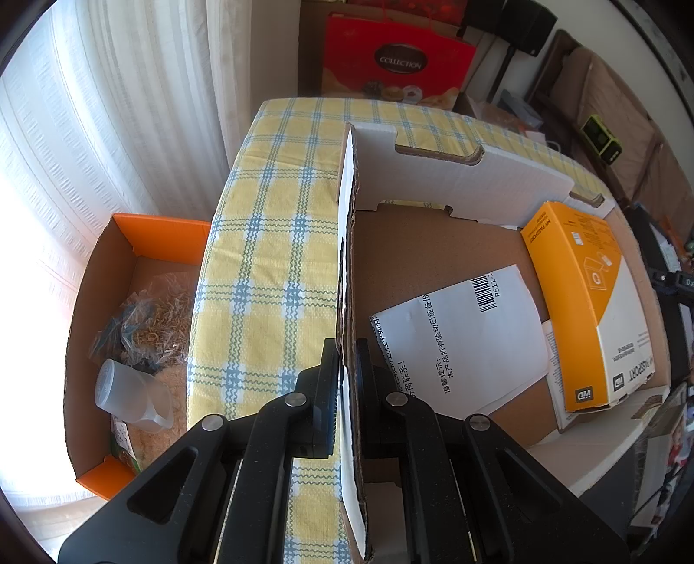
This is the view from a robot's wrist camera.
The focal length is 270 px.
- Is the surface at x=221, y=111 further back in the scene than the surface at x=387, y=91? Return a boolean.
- False
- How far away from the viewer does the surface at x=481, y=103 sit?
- It's roughly 57.3 cm from the lens.
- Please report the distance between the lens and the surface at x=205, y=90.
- Maybe 22.1 cm.
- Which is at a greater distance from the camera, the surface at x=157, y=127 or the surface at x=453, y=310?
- The surface at x=157, y=127 sits farther back.
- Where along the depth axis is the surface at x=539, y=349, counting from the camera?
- Maybe 12.9 cm.
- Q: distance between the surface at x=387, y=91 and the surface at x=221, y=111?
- It comes to 43.1 cm.
